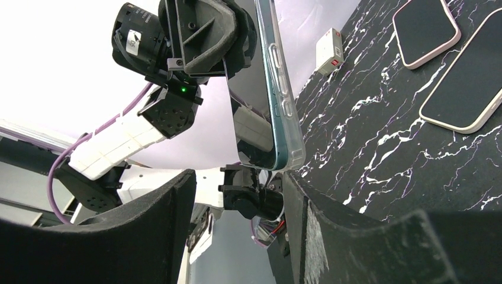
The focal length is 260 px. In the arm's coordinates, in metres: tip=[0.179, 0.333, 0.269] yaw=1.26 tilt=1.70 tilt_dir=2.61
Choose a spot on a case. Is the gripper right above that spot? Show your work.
Case: at (276, 70)
Spot straight below the gripper: (479, 282)
Offset right in the picture ≈ 0.057 m (as if seen from straight overhead; perspective puts the point's pixel left of the landing spot)
Offset up in the picture ≈ 0.022 m
Picture right, in the arm's axes = (cos(yaw), sin(yaw)) = (cos(1.26), sin(1.26)) = (0.306, 0.952)
Picture up, in the arm's axes = (-sin(yaw), cos(yaw)) = (-0.952, 0.306)
Move = offset right × picture right + offset up × picture up = 0.057 × (0.306, 0.952) + 0.022 × (-0.952, 0.306) = (-0.004, 0.061) m
Goal = tip + move = (0.179, 0.333) + (-0.004, 0.061) = (0.175, 0.394) m
Distance to move = √((-0.004)² + 0.061²) = 0.061 m
Lined up (within 0.02 m)? 0.061 ≥ 0.02, so no
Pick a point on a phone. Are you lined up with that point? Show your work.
Phone: at (425, 28)
Spot straight below the gripper: (479, 282)
Offset right in the picture ≈ 0.166 m (as if seen from straight overhead; perspective puts the point's pixel left of the landing spot)
Offset up in the picture ≈ 0.307 m
Picture right, in the arm's axes = (cos(yaw), sin(yaw)) = (cos(1.26), sin(1.26)) = (0.306, 0.952)
Picture up, in the arm's axes = (-sin(yaw), cos(yaw)) = (-0.952, 0.306)
Move = offset right × picture right + offset up × picture up = 0.166 × (0.306, 0.952) + 0.307 × (-0.952, 0.306) = (-0.241, 0.252) m
Goal = tip + move = (0.179, 0.333) + (-0.241, 0.252) = (-0.062, 0.585) m
Distance to move = √((-0.241)² + 0.252²) = 0.349 m
Lined up (within 0.02 m)? 0.349 ≥ 0.02, so no
